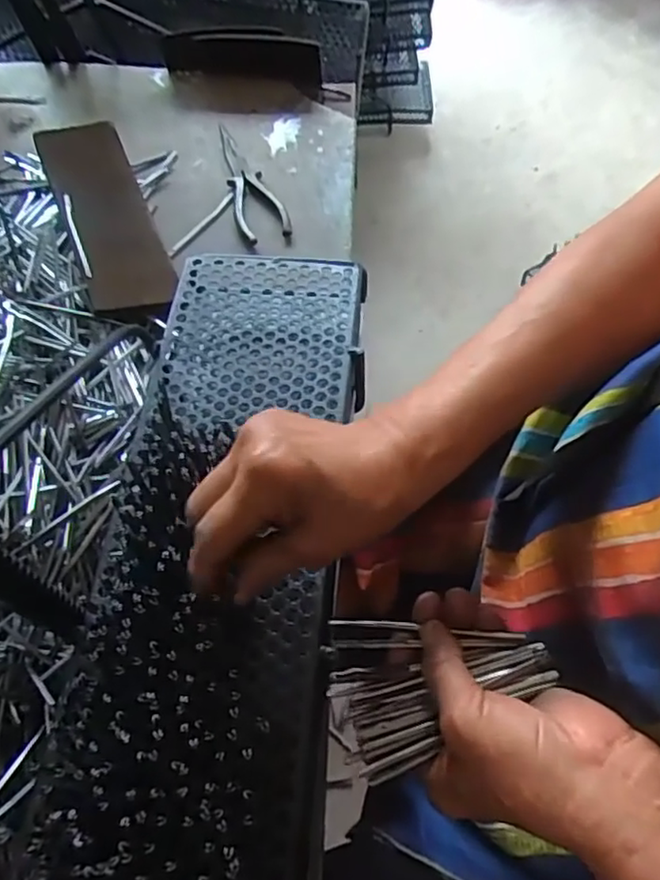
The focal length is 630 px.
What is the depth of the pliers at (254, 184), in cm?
66.8
